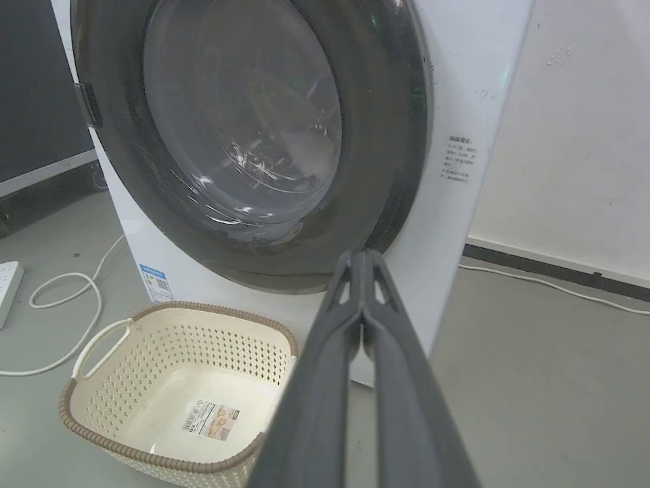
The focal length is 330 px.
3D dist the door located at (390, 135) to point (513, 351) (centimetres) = 61.7
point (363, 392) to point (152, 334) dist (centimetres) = 39.3
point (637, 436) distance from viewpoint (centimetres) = 52.4
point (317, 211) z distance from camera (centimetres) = 40.3
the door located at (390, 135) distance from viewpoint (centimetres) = 30.3
